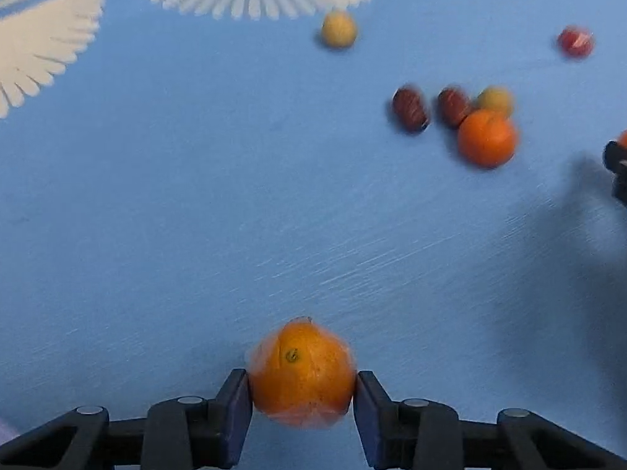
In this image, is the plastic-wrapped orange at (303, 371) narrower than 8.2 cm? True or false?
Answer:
True.
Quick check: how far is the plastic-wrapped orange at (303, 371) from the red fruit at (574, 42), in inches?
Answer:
Approximately 15.8 in.
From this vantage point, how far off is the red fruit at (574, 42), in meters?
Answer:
0.335 m from the camera.
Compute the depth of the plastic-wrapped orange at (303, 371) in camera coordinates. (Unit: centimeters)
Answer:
It's 13.1 cm away.
